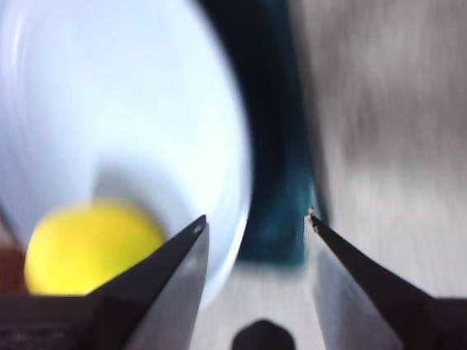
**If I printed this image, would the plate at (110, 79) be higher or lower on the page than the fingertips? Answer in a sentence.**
In the image, the plate at (110, 79) appears higher than the fingertips.

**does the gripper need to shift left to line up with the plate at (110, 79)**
yes

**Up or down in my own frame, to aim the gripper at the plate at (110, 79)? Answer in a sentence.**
In the tool frame, pointing straight at the plate at (110, 79) requires the gripper to move up.

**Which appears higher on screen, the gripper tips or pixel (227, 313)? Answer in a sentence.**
In the shot, the gripper tips appear higher than pixel (227, 313).

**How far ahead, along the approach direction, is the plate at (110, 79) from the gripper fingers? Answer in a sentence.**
The remaining forward travel before the fingers are even with the plate at (110, 79) is 8.1 cm.

